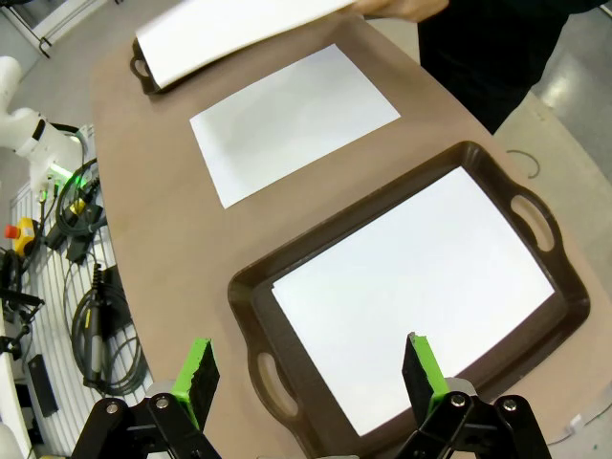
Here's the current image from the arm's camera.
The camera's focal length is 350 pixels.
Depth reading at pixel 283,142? ~51.2cm
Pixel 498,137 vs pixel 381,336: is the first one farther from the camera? yes
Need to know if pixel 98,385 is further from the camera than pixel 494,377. yes
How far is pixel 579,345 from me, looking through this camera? ~32.8cm
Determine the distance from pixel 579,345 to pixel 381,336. ~26.7cm
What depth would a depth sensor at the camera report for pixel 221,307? ~44.5cm
